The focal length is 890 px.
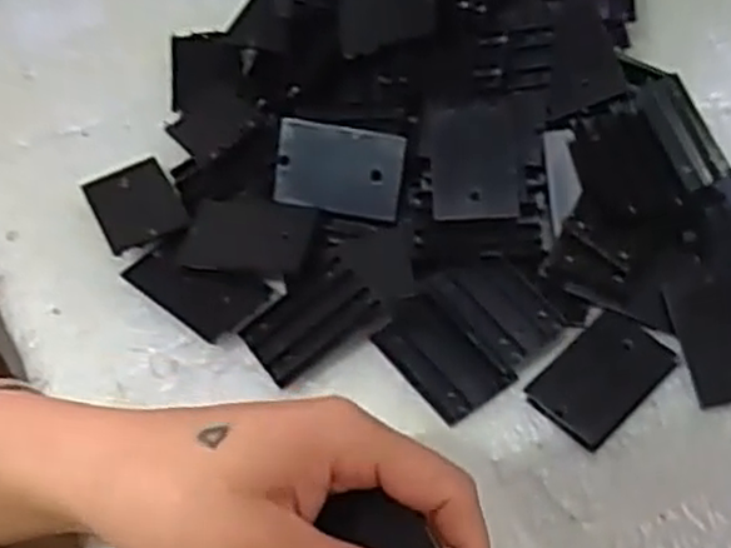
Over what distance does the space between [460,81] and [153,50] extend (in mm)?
182

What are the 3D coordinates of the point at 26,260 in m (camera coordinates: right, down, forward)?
(-0.147, -0.003, 0.426)

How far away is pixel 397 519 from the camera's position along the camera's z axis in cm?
26.9

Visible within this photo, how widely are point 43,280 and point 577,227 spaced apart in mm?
233

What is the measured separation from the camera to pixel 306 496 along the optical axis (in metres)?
0.260

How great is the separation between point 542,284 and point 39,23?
319 millimetres

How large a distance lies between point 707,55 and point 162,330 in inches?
11.88

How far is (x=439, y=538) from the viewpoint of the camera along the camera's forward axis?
264 millimetres

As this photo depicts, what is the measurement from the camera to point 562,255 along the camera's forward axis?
0.367 metres

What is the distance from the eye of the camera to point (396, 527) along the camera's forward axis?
268 mm

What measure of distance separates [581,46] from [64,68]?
10.41 inches

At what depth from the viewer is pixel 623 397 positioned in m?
0.339

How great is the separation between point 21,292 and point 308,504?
21.1 cm

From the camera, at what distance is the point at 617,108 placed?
398 millimetres

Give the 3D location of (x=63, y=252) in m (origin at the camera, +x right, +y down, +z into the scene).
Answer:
(-0.130, -0.007, 0.422)

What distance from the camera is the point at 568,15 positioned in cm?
43.1

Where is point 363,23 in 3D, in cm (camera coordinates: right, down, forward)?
(0.2, -11.6, 44.3)

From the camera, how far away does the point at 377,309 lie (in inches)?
14.57
